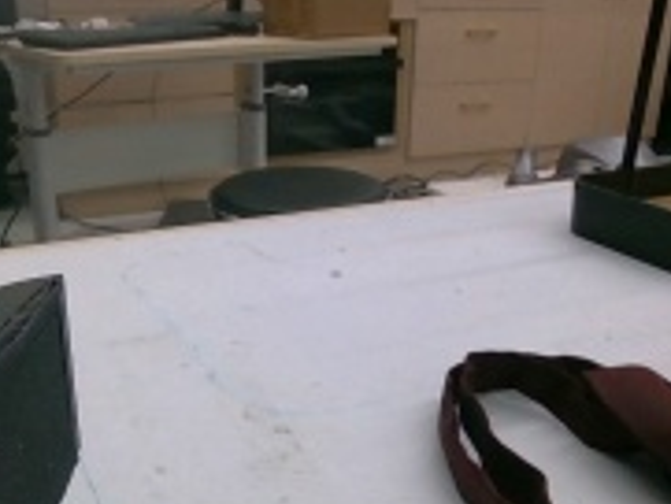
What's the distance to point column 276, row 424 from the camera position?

That's 25.7 centimetres.

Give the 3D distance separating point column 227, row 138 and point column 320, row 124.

Somewhere around 81.1 centimetres.

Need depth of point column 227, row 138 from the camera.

Estimated at 213.9 centimetres.

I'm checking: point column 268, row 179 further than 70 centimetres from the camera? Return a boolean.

true

